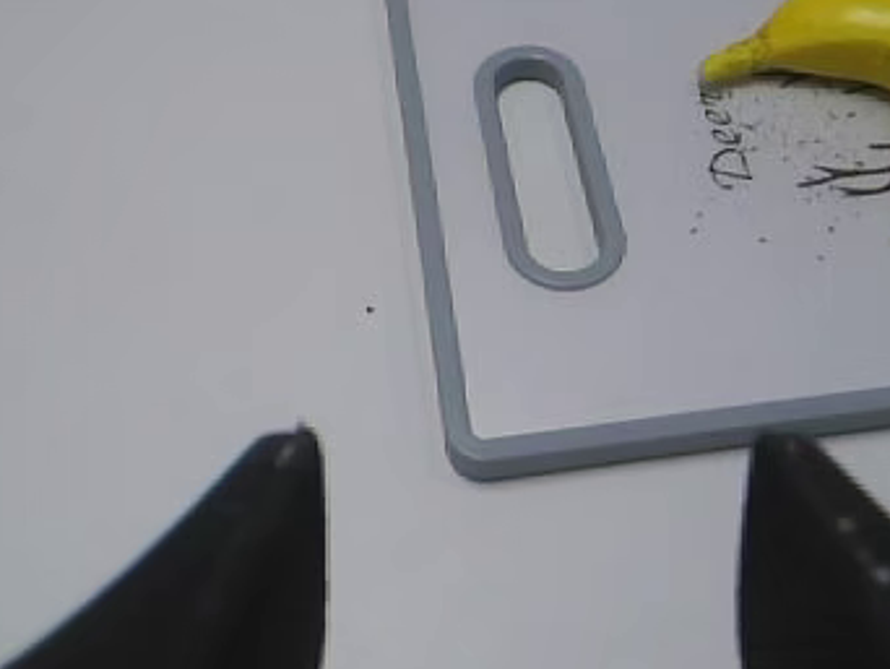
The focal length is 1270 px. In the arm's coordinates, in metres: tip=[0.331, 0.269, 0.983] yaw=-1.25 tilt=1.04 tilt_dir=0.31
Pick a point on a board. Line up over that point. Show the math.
Board: at (451, 253)
Going straight down, the gripper lands: below the image
Gap right in the image ≈ -0.017 m
Gap up in the image ≈ 0.197 m
Image right, in the arm's axes = (cos(yaw), sin(yaw)) = (cos(-1.25), sin(-1.25)) = (0.315, -0.949)
Image up, in the arm's axes = (-sin(yaw), cos(yaw)) = (0.949, 0.315)
Move = gap right × image right + gap up × image up = -0.017 × (0.315, -0.949) + 0.197 × (0.949, 0.315) = (0.182, 0.078) m
Goal = tip + move = (0.331, 0.269) + (0.182, 0.078) = (0.513, 0.347) m
Length of the move = √(0.182² + 0.078²) = 0.198 m
Lined up before the move (within 0.02 m)? 0.198 ≥ 0.02, so no
